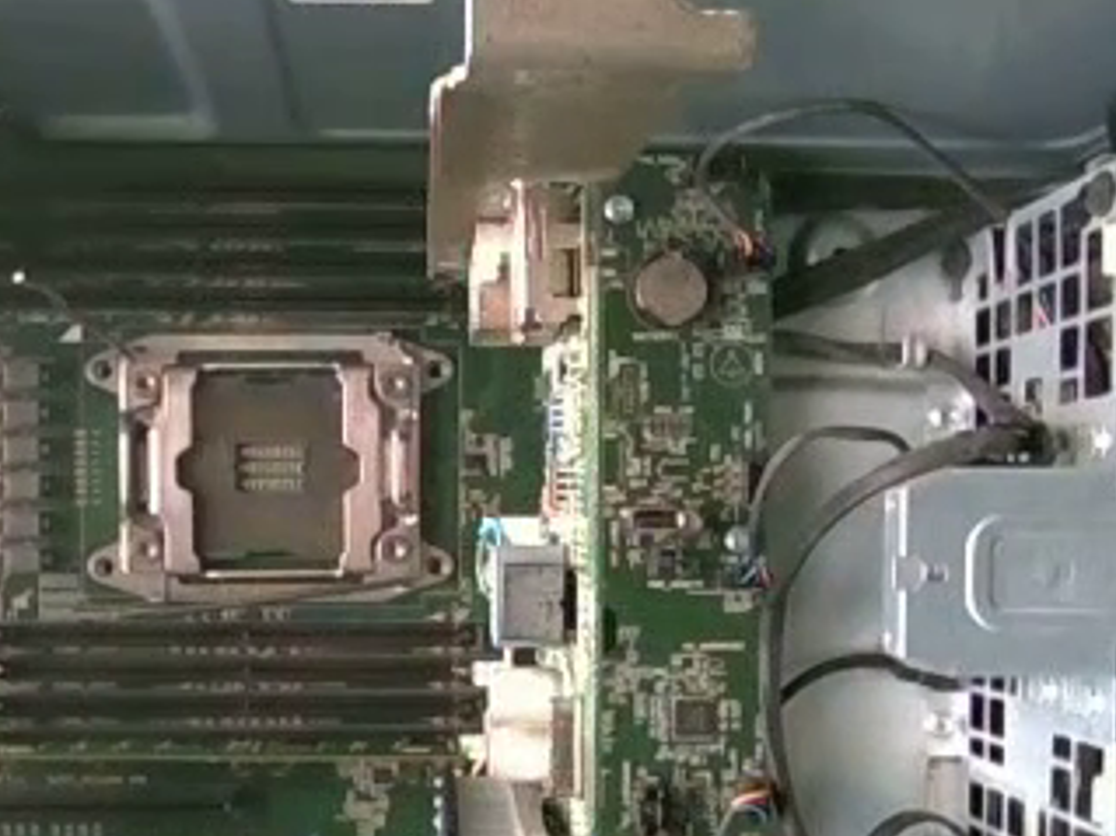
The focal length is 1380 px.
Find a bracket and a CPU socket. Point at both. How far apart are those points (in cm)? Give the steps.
Bracket: pixel (1023, 571), depth ≈ 32.0 cm
CPU socket: pixel (267, 477), depth ≈ 38.9 cm
Difference in the image plane ≈ 18.7 cm
Depth difference = 38.9 - 32.0 = 6.9 cm
Distance = √(difference in the image plane² + depth difference²) = √(18.7² + 6.9²) = 19.9 cm
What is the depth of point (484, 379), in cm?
39.3
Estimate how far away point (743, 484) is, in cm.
39.8
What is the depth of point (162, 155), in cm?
38.6
